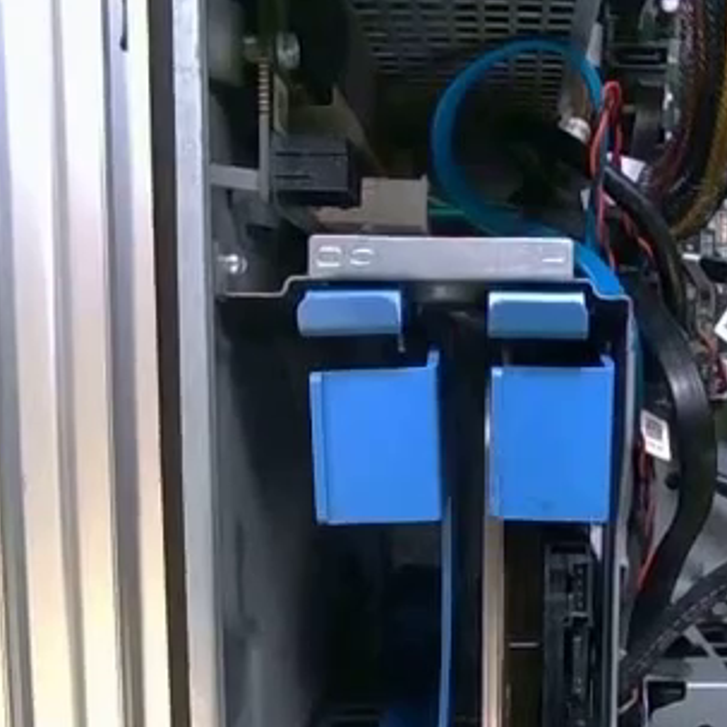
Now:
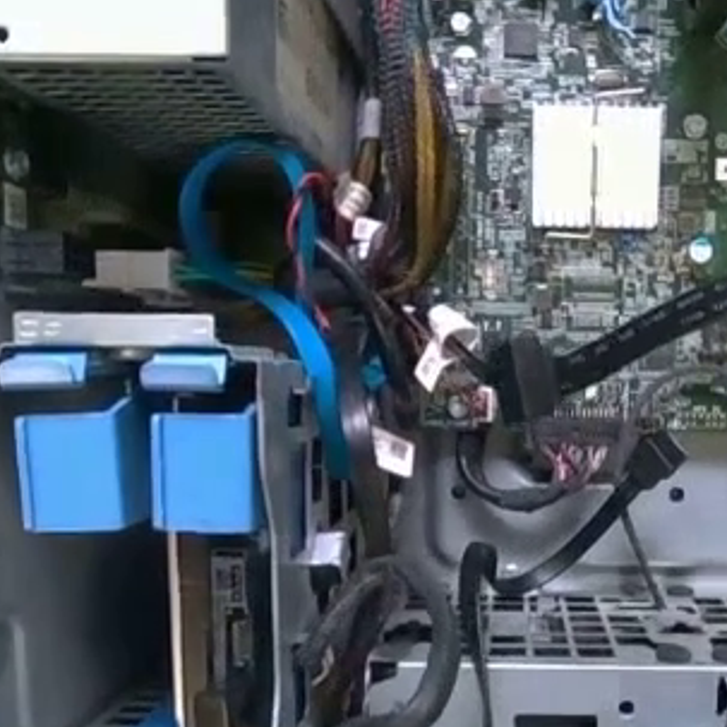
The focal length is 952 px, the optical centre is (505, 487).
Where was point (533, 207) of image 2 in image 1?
out of view
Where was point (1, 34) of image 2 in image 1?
out of view
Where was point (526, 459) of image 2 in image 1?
out of view
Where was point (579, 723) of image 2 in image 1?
out of view
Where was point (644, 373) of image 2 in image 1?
out of view
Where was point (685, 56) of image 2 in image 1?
out of view
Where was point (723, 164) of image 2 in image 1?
out of view
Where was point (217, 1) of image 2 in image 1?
out of view
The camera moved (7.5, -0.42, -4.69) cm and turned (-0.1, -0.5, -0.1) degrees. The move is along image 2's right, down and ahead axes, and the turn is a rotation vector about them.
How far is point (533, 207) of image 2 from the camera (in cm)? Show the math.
Match in image 1: out of view, so can't triangulate
Depth by eye ≈ 32.4 cm
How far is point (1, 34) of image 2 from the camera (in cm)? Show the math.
Match in image 1: out of view, so can't triangulate
Depth by eye ≈ 18.7 cm
